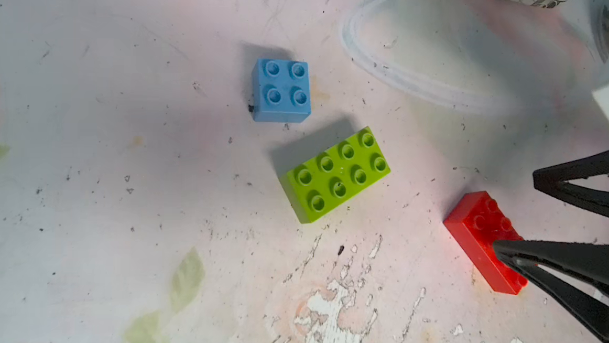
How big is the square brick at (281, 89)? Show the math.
True size ≈ 3.3 cm
Opposite edges: (255, 89), (310, 91)
Size in the image = √((310 − 255)² + (91 − 89)²) = 55 px
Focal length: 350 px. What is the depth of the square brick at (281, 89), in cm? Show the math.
Distance = focal length × true size / size in the image = 350 × 3.3 / 55 = 21.0 cm
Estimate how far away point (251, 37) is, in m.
0.234
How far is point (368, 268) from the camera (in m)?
0.232
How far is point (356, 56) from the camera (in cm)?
25.7
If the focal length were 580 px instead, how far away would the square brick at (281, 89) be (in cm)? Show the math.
Distance = focal length × true size / size in the image = 580 × 3.3 / 55 = 34.8 cm
